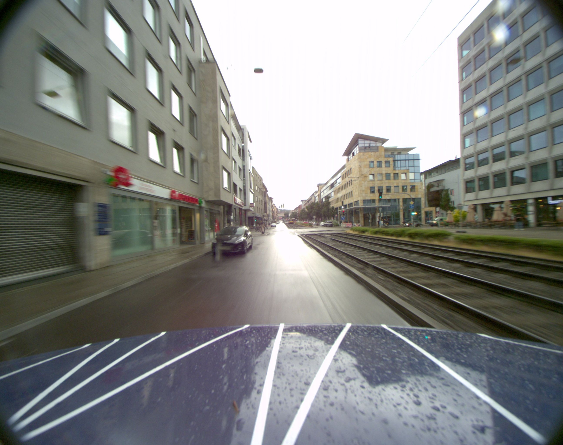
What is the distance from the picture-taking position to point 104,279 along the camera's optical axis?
6.57 m

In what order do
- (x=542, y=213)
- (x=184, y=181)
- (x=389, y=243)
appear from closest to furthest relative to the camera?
(x=184, y=181), (x=389, y=243), (x=542, y=213)

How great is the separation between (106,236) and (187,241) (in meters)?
7.44

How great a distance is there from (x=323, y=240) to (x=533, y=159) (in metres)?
24.6

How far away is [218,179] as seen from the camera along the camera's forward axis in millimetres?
15612

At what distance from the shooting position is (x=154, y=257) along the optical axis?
30.8 feet

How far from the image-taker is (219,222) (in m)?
19.6

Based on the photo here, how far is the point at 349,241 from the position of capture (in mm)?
16452

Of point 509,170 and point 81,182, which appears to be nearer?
point 81,182

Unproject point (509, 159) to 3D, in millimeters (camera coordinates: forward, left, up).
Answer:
(23541, -26996, 7762)

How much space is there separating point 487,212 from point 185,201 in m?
44.4

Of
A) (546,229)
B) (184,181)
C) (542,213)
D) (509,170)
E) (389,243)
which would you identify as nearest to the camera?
(184,181)

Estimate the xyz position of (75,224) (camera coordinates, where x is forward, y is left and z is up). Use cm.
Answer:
(609, 637, -1)

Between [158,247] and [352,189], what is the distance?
54982 millimetres

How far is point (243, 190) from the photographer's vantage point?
1250 inches

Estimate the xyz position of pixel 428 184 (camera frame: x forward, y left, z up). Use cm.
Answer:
(6329, -4661, 1291)

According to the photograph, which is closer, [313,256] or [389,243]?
[313,256]

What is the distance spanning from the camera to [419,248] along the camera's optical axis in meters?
10.8

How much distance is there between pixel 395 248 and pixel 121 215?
14.6m

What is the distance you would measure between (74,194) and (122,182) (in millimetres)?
1238

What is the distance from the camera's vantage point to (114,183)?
6.75m

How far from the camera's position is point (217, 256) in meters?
10.2

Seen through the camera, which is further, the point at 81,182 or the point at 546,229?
the point at 546,229
